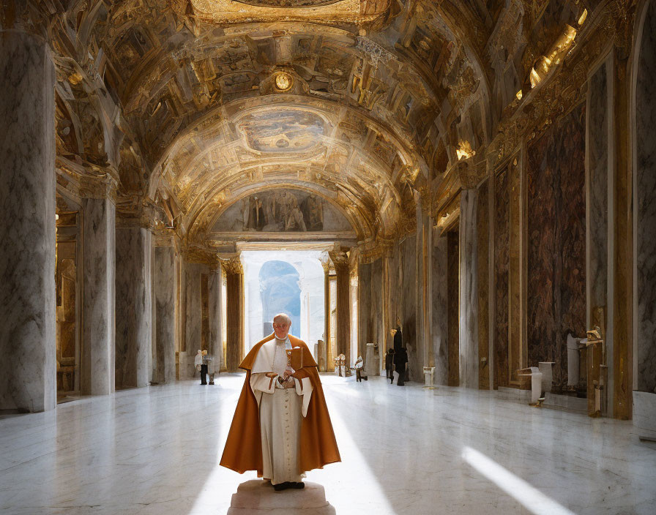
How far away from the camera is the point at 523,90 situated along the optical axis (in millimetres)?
12844

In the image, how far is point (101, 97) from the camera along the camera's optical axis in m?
15.1

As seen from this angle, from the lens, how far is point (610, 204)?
29.0ft

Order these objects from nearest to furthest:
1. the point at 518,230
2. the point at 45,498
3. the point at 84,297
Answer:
the point at 45,498, the point at 518,230, the point at 84,297

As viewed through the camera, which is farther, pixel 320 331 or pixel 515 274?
pixel 320 331

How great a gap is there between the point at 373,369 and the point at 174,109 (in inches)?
483

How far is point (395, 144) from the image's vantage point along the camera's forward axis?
20844mm

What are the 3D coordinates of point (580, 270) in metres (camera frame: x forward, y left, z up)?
(10.12, -3.91, -0.20)

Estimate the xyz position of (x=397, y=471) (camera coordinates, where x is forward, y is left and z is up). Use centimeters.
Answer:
(559, -60, -183)

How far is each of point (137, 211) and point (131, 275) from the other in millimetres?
1916

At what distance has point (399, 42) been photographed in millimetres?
16734

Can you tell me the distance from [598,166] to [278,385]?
259 inches

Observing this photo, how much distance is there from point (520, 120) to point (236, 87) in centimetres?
958

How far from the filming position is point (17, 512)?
14.1ft

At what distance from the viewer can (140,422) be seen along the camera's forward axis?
962 centimetres

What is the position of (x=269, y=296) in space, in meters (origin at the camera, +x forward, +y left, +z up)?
(51.50, 4.64, -3.09)

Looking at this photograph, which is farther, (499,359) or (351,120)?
(351,120)

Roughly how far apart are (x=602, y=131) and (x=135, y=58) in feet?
37.6

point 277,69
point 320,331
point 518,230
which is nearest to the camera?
point 518,230

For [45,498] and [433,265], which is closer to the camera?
[45,498]

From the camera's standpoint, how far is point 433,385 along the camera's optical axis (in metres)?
17.2

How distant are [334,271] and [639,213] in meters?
23.3

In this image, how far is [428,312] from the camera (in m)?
19.7
